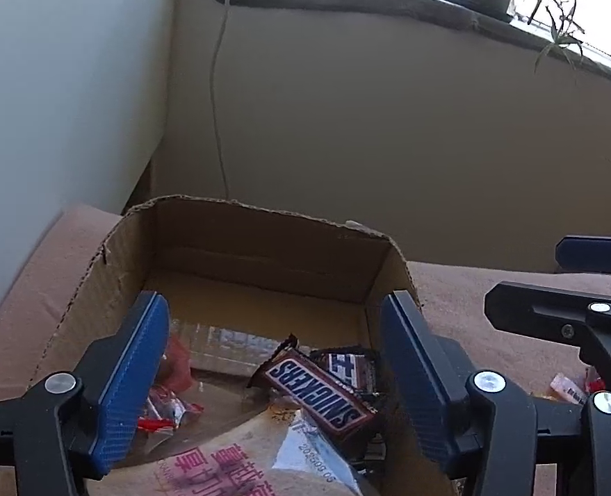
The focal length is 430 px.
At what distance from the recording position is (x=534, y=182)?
794 mm

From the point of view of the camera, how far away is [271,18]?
22.88 inches

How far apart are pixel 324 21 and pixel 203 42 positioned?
0.193 m

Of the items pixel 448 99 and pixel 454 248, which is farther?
pixel 454 248

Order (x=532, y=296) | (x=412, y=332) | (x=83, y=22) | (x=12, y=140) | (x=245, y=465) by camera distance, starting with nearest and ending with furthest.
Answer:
(x=412, y=332) → (x=532, y=296) → (x=245, y=465) → (x=12, y=140) → (x=83, y=22)

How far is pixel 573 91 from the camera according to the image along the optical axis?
67.2 centimetres

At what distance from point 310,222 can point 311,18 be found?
0.457 metres

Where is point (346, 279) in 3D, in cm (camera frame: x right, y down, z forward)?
(2.8, 2.2, 29.3)

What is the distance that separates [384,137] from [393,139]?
0.016 metres

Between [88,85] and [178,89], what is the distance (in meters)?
0.333

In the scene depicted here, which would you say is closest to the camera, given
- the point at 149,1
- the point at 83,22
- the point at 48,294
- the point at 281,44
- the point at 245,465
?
the point at 245,465

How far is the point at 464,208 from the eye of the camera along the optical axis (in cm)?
81.6

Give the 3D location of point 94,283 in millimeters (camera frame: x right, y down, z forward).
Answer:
(-107, 21, 201)

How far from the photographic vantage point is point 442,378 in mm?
84

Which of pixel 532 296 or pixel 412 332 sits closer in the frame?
pixel 412 332

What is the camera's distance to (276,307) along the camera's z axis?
0.287m

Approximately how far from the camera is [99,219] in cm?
32.3

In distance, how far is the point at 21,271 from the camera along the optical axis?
0.263 m

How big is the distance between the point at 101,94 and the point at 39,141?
0.429 ft

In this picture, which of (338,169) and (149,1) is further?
(338,169)

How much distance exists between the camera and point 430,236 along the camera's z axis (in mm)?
852

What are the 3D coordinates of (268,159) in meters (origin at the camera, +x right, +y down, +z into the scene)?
(-0.063, -0.151, 0.723)

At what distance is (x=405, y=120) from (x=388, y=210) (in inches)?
7.11
